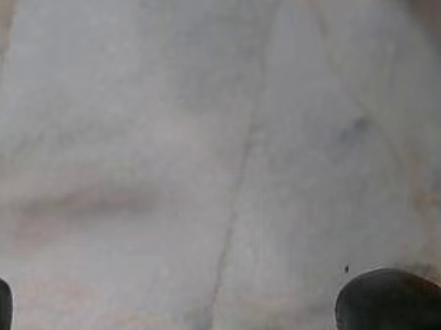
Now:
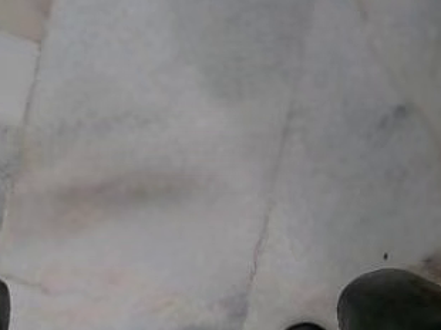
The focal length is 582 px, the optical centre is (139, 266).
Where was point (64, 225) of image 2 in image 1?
[27, 239]
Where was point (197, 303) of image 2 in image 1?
[161, 317]
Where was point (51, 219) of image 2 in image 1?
[14, 233]
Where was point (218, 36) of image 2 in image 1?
[180, 49]
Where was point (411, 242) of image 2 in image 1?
[372, 254]
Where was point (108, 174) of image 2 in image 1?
[71, 187]
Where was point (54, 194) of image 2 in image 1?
[17, 207]
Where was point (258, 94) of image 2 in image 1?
[220, 107]
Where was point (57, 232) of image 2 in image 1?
[20, 246]
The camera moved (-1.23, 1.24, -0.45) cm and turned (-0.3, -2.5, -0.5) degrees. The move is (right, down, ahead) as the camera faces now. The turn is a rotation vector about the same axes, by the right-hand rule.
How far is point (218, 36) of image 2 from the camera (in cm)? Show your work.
In image 1: (180, 49)
Lens distortion: small
Without the rotation = (180, 49) rotated by (0.3, 2.5, 0.5) degrees = (208, 45)
Parallax in x = 208 - 218 = -10 px
Pixels from centre = 208 - 139 = 69 px
Depth = (focal length * move right - pixels from centre * move ahead) / parallax = (582 * (-1.23) - 69 * (-0.45)) / (-10) = (-715.86 - (-31.05)) / (-10) = -684.81 / (-10) = 68.5 cm
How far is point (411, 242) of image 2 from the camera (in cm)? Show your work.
In image 1: (372, 254)
Lens distortion: small
Without the rotation = (372, 254) rotated by (0.3, 2.5, 0.5) degrees = (402, 253)
Parallax in y = 253 - 242 = 11 px
Pixels from centre = 253 - 266 = -13 px
Depth = (focal length * move down - pixels from centre * move ahead) / parallax = (582 * 1.24 - (-13) * (-0.45)) / 11 = (721.68 - 5.85) / 11 = 715.83 / 11 = 65.1 cm
